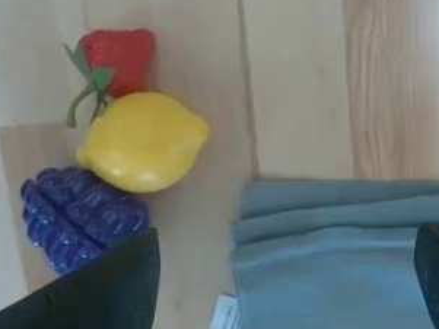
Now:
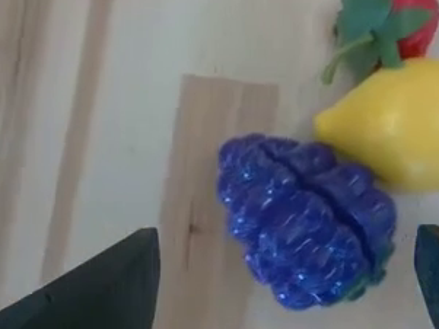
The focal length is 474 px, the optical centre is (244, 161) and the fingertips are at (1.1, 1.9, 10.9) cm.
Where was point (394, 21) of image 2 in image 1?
[96, 74]
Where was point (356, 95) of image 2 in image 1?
[90, 134]
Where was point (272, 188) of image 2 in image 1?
[44, 219]
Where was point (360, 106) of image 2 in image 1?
[92, 144]
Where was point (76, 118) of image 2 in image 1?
out of view
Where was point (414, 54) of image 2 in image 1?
[126, 91]
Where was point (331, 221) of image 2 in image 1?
[78, 239]
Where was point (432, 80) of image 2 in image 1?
[133, 114]
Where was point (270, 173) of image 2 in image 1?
[42, 208]
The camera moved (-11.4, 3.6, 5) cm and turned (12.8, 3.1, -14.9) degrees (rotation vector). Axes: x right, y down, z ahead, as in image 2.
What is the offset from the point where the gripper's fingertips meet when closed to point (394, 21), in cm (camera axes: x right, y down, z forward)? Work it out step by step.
In image 1: (96, 74)
Lens distortion: small
Corrected for the turn = (96, 74) rotated by (-12.8, -3.1, 14.9) degrees = (85, 141)
Disparity in x = 85 − 394 = -309 px
Pixels from centre = 85 − 244 = -159 px
Depth = (focal length × move right − pixels from centre × move ahead) / disparity = (474 × (-11.4) − (-159) × 5) / (-309) = (-5403.6 − (-795)) / (-309) = -4608.6 / (-309) = 14.9 cm
Right of the camera = (x − centre x) × depth / focal length = (394 − 244) × 14.9 / 474 = 4.7 cm
Down from the camera = (y − centre y) × depth / focal length = (21 − 161) × 14.9 / 474 = -4.4 cm
From the fingertips = (right, down, depth) − fingertips = (4.7, -4.4, 14.9) − (1.1, 1.9, 10.9) = (3.6, -6.3, 4.0) cm
Would closing now pinch that exact spot? no
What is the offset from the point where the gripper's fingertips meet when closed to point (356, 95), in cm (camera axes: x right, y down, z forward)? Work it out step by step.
In image 1: (90, 134)
Lens distortion: small
Corrected for the turn = (90, 134) rotated by (-12.8, -3.1, 14.9) degrees = (59, 197)
Disparity in x = 59 − 356 = -297 px
Pixels from centre = 59 − 244 = -185 px
Depth = (focal length × move right − pixels from centre × move ahead) / disparity = (474 × (-11.4) − (-185) × 5) / (-297) = (-5403.6 − (-925)) / (-297) = -4478.6 / (-297) = 15.1 cm
Right of the camera = (x − centre x) × depth / focal length = (356 − 244) × 15.1 / 474 = 3.6 cm
Down from the camera = (y − centre y) × depth / focal length = (95 − 161) × 15.1 / 474 = -2.1 cm
From the fingertips = (right, down, depth) − fingertips = (3.6, -2.1, 15.1) − (1.1, 1.9, 10.9) = (2.5, -4.0, 4.2) cm
Would closing now pinch that exact spot? no
